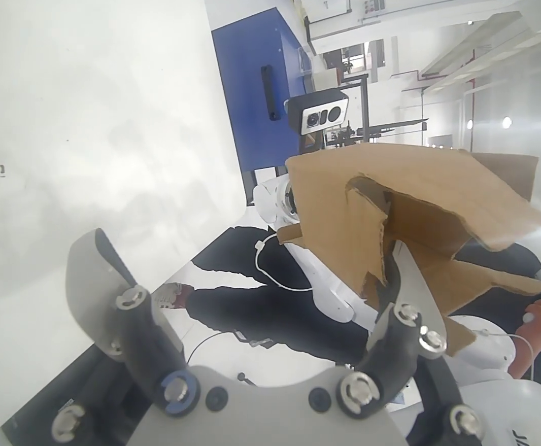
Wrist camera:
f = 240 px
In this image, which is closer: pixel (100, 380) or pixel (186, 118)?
pixel (100, 380)

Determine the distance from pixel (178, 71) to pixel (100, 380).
540 mm

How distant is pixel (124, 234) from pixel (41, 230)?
100 mm

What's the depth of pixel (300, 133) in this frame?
284 mm

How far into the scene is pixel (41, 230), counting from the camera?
240 mm

